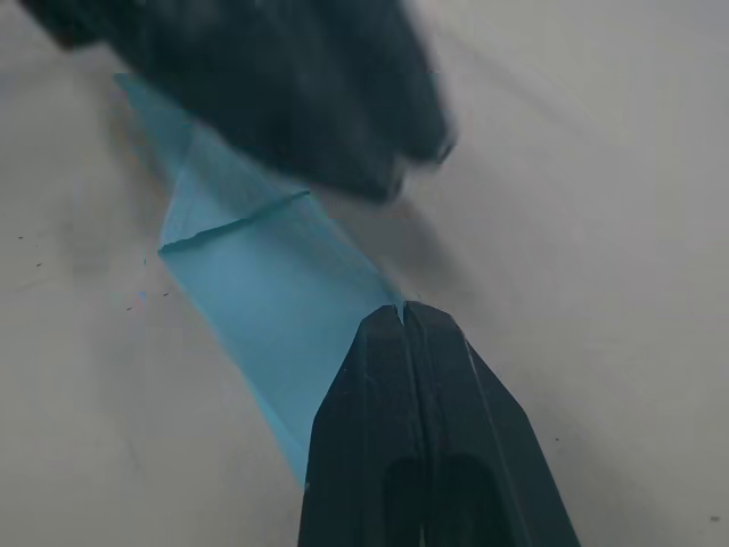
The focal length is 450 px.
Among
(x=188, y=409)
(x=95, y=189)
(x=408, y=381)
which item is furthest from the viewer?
(x=95, y=189)

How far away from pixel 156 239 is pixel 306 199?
1.61 inches

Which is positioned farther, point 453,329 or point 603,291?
point 603,291

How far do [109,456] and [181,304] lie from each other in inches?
1.39

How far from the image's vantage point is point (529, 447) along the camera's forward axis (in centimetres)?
6.2

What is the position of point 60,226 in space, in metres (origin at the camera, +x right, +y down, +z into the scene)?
(-0.079, -0.011, 0.115)

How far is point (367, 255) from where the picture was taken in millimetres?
115

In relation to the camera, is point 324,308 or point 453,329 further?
point 324,308

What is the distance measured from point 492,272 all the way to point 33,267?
11.3cm

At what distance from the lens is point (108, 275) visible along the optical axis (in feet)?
0.355

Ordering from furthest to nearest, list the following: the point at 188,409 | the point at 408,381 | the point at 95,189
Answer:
the point at 95,189
the point at 188,409
the point at 408,381

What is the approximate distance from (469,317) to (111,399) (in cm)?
7.9

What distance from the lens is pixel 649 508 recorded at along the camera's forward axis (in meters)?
0.083

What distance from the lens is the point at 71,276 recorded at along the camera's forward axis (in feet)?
0.351

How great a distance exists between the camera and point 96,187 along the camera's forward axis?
12.2cm

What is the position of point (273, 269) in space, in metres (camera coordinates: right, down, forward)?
(-0.024, 0.000, 0.116)

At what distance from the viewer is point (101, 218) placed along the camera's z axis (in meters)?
0.117

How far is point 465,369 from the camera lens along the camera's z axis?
0.070m

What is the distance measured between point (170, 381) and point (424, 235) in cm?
6.9

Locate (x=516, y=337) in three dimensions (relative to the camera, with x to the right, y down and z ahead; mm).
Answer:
(34, 15, 100)

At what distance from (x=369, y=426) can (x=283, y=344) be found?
0.158ft

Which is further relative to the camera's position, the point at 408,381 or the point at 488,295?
the point at 488,295

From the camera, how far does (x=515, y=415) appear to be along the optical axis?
0.216ft
